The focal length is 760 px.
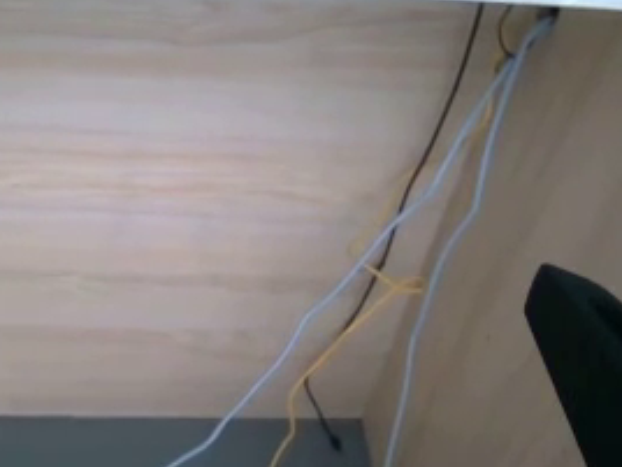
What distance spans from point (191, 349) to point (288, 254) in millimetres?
224

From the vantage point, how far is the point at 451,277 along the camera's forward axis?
1.004 meters

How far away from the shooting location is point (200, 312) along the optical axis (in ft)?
3.577

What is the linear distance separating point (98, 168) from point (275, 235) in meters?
0.246

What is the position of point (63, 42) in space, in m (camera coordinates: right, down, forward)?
(-0.257, -0.198, 0.813)

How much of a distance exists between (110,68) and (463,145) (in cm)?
40.7

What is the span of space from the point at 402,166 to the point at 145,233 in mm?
328

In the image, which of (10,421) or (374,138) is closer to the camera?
(374,138)

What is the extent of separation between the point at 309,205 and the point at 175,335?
28.7 centimetres

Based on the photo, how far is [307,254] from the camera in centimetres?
105.2

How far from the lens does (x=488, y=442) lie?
35.31 inches

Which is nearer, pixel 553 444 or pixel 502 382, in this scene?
pixel 553 444

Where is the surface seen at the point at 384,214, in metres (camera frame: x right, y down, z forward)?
(0.091, -0.019, 1.027)

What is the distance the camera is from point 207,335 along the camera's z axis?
3.691 ft

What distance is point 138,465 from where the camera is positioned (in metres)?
1.153

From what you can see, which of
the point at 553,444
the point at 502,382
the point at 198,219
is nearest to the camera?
the point at 553,444

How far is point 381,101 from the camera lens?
3.020 ft

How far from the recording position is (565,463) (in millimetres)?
765

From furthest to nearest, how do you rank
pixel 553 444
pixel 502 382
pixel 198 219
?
pixel 198 219 > pixel 502 382 > pixel 553 444

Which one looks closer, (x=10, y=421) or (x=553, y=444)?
(x=553, y=444)

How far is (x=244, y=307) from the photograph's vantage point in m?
1.100

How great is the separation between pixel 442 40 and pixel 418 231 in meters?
0.251

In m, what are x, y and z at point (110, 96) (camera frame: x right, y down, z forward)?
(-0.221, -0.150, 0.862)
